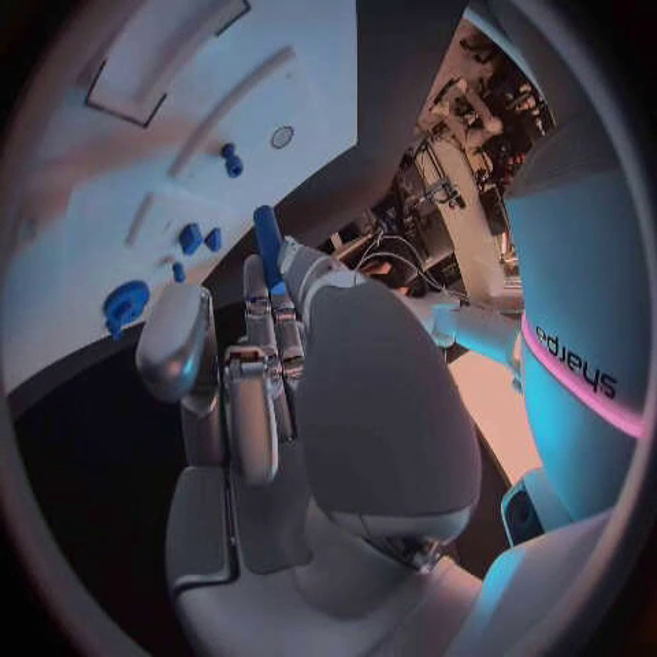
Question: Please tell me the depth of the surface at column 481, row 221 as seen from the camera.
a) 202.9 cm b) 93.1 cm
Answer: a

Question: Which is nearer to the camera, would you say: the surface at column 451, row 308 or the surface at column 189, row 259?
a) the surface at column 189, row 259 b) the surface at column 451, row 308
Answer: a

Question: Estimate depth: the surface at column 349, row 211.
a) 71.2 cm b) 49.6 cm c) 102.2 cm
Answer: b

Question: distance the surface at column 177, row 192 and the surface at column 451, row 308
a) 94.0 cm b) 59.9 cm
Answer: b

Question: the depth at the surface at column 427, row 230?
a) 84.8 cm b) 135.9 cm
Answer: b

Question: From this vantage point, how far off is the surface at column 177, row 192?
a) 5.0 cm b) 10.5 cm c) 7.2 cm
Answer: b

